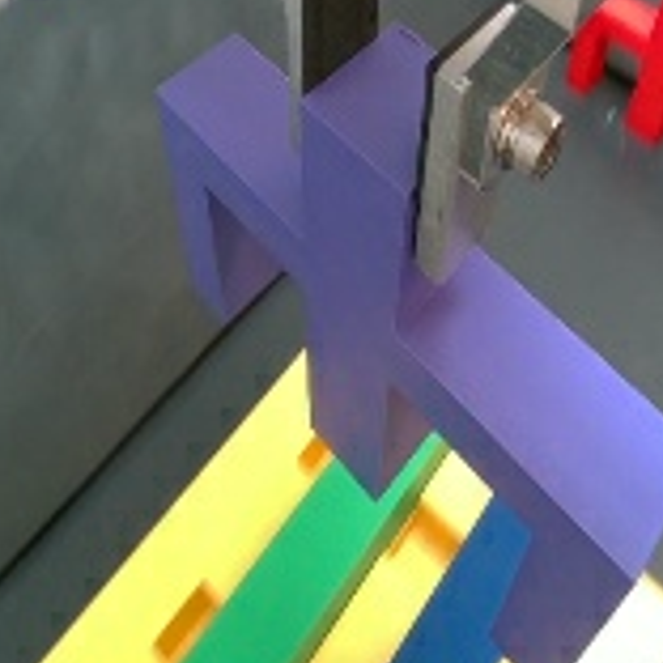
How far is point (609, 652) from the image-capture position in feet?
1.058

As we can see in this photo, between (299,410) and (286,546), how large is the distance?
8.0 centimetres

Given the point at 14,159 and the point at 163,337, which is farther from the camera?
the point at 163,337

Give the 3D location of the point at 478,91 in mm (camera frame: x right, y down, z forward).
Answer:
(24, -30, 109)

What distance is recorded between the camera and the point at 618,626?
328 millimetres

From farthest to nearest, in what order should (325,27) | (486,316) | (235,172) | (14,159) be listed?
(14,159) → (235,172) → (486,316) → (325,27)

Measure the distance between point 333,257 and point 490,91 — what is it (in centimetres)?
6.3

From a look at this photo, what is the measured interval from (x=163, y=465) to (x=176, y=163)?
0.834 ft

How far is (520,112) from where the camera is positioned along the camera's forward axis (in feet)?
0.364

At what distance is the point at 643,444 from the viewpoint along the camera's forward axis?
0.475ft

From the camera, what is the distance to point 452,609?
307 mm

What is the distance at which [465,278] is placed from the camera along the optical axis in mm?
167

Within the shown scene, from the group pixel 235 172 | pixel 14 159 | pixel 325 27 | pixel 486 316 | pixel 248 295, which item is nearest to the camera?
pixel 325 27

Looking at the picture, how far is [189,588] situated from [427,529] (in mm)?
130

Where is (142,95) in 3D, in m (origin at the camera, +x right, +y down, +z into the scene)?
(-0.124, -0.117, 0.438)

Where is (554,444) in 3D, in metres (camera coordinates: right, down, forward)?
(0.049, 0.018, 0.145)

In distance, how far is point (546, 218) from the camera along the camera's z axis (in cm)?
52.9

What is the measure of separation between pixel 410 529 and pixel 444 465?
3.2cm

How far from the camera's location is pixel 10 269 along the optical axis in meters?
0.396

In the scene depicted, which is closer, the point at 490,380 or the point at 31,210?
the point at 490,380

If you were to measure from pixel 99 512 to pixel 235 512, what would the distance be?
4.39 inches

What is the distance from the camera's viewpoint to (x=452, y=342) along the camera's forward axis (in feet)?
0.520

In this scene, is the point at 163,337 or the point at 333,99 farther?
the point at 163,337
